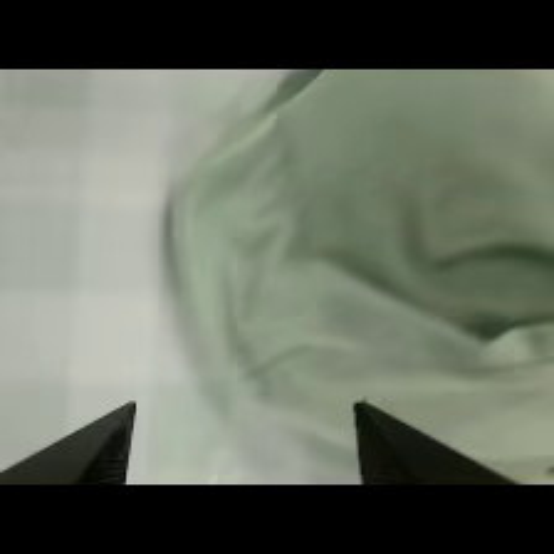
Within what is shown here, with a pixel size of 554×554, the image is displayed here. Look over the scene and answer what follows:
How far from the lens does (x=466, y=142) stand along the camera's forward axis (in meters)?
0.295

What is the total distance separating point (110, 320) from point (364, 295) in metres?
0.130

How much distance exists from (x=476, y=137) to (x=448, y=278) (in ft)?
0.245

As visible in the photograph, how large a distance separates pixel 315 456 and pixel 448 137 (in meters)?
0.179

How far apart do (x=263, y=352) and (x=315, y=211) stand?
3.05 inches

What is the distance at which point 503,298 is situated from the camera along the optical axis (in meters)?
0.293

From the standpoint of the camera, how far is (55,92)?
27.9 cm

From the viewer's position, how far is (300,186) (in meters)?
0.292

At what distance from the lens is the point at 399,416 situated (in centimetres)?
29.3

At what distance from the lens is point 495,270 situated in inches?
11.50

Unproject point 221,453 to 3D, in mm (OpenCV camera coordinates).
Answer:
(-10, 74, 286)

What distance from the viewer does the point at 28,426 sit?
27.7cm

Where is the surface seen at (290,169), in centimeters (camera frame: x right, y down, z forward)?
(2.6, -7.1, 29.2)

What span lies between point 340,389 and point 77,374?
0.435ft

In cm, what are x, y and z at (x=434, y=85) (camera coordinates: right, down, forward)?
(10.1, -11.6, 29.7)

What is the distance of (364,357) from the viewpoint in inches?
11.61

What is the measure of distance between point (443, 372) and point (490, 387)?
2.5 centimetres

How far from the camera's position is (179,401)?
284mm
